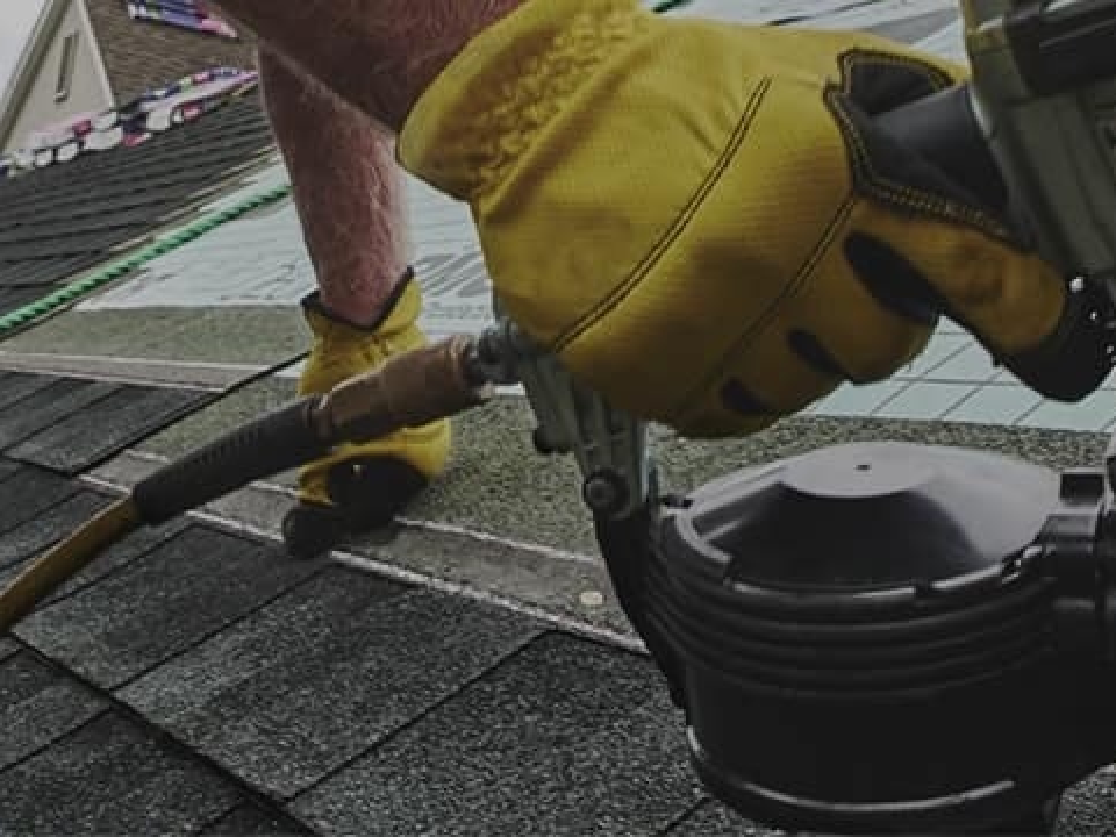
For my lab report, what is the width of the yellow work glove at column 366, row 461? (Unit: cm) 10.9
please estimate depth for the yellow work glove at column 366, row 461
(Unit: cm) 146.4
